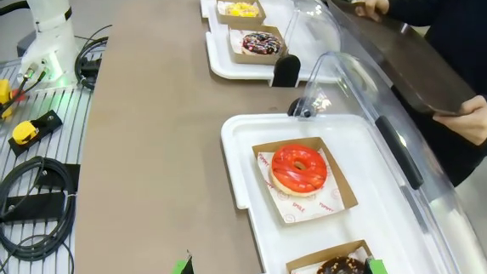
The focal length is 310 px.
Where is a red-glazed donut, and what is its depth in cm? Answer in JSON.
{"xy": [297, 168], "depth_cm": 49.3}
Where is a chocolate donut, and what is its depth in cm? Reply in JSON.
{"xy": [341, 271], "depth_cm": 39.0}
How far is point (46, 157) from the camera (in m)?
0.557
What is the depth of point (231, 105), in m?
0.576
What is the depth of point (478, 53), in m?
0.485
